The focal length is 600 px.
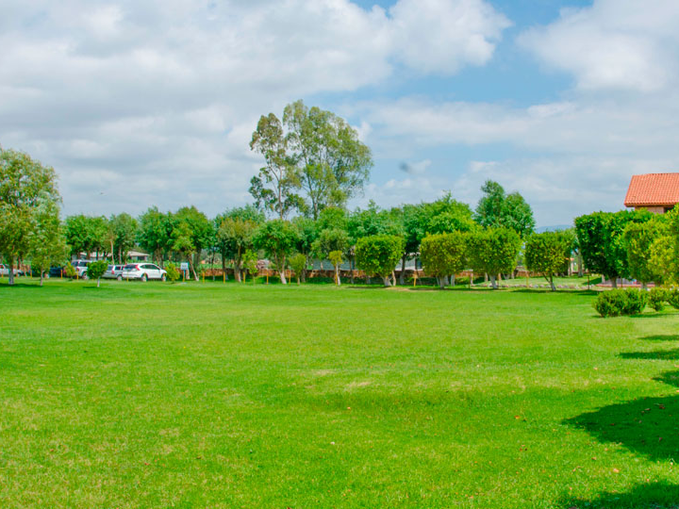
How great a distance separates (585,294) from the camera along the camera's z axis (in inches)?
1532

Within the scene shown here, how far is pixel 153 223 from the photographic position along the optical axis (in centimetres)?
7467

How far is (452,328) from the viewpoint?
19241mm

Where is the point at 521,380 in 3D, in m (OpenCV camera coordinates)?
(3.18, 2.19, 10.42)

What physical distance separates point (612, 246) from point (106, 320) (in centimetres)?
3166

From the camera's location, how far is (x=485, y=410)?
337 inches

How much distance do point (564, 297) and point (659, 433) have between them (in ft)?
102

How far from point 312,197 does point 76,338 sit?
58275mm

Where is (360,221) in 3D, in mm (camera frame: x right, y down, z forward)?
(2240, -3539, 62976)

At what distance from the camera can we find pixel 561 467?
238 inches

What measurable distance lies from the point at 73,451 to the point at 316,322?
581 inches

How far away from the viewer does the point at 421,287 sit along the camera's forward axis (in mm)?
55270

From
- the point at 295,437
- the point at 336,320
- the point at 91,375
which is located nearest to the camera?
the point at 295,437

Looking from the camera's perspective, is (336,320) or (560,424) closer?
(560,424)

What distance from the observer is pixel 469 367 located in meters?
11.9

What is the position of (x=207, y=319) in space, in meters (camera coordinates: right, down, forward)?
(-5.07, 2.47, 22.73)

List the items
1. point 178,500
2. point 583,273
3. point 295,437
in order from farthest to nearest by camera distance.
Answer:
point 583,273, point 295,437, point 178,500

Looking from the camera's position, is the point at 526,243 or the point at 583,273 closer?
the point at 526,243

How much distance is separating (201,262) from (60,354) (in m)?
66.3

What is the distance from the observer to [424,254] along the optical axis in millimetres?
53145

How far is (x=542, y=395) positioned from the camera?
9288mm

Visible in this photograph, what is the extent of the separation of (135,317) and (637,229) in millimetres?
23776

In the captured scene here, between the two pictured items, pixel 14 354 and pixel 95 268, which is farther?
pixel 95 268
